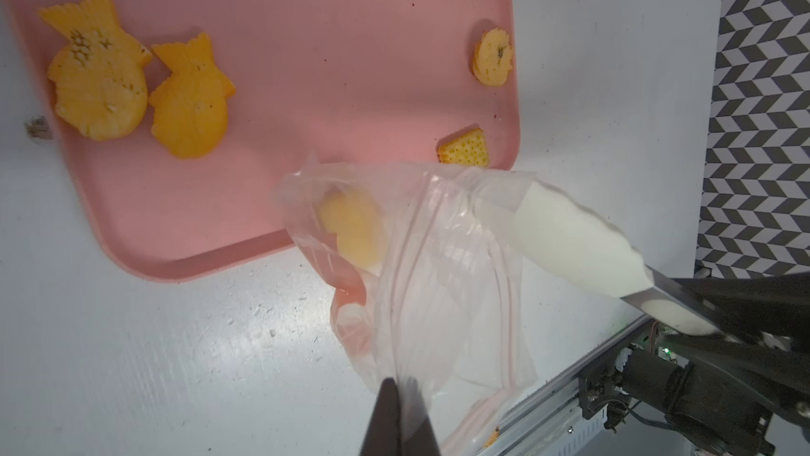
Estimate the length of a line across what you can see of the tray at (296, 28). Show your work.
Physical size ≈ 32.4 cm
Edges: (39, 93), (518, 93)
Size in the image = 518 - 39 = 479 px
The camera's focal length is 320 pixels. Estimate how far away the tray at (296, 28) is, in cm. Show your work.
Distance = focal length × physical size / size in the image = 320 × 32.4 / 479 = 21.6 cm
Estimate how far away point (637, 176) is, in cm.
43.8
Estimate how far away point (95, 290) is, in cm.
17.3
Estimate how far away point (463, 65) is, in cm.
27.0
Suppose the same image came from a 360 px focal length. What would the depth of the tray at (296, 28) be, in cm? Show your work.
Distance = focal length × physical size / size in the image = 360 × 32.4 / 479 = 24.4 cm
